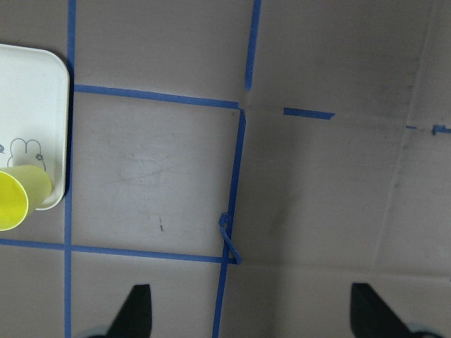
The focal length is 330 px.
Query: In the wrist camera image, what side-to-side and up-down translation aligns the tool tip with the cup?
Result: That's 10.2 inches to the left and 0.6 inches up.
